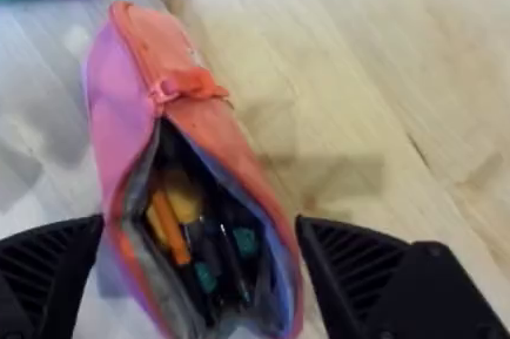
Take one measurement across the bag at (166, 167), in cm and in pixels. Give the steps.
True span: about 20.1 cm
Opposite edges: (102, 29), (239, 323)
Apparent span = sqrt((239 - 102)^2 + (323 - 29)^2) = 324 px
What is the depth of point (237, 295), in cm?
28.3
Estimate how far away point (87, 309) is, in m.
0.320
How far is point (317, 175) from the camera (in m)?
0.308
